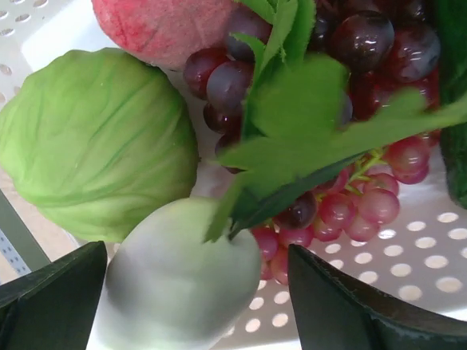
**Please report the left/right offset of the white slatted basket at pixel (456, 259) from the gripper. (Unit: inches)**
4.5 inches right

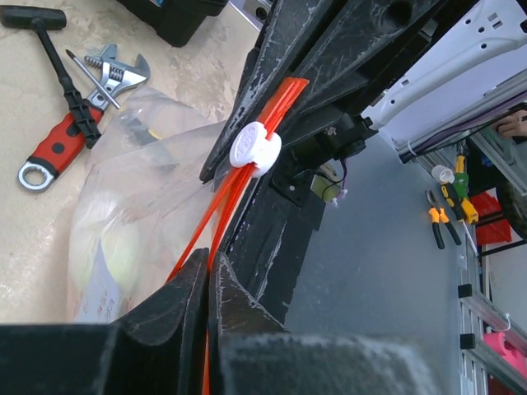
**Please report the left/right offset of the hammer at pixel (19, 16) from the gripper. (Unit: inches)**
9.4 inches left

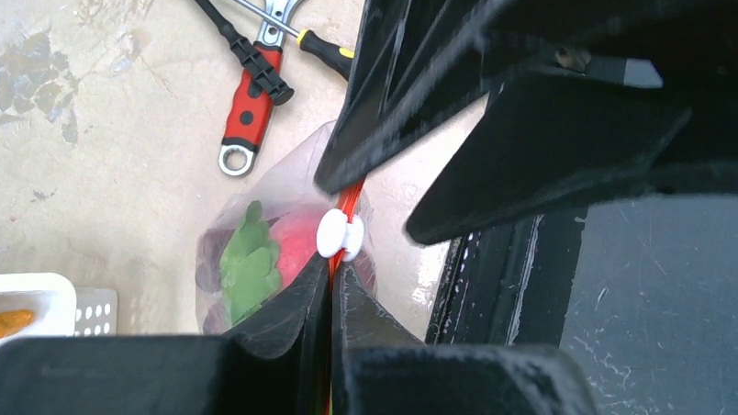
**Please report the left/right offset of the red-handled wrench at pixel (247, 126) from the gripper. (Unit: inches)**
3.6 inches left

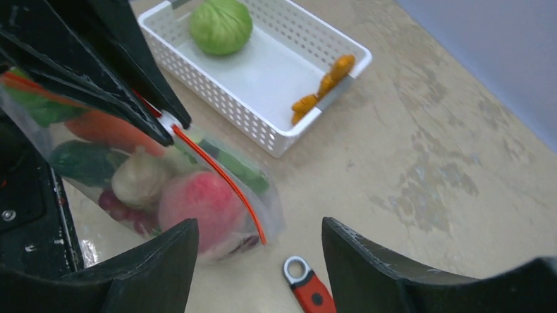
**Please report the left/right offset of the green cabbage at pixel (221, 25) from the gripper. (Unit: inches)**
2.2 inches left

